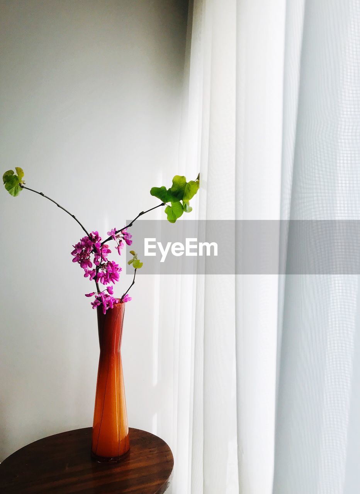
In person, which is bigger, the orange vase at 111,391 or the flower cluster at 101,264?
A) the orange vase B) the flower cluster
A
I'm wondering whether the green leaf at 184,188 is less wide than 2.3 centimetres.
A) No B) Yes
A
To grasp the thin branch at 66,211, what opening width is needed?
0.6 centimetres
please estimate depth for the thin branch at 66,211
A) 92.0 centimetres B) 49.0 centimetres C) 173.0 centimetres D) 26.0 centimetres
A
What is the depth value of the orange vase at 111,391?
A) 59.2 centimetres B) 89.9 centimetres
B
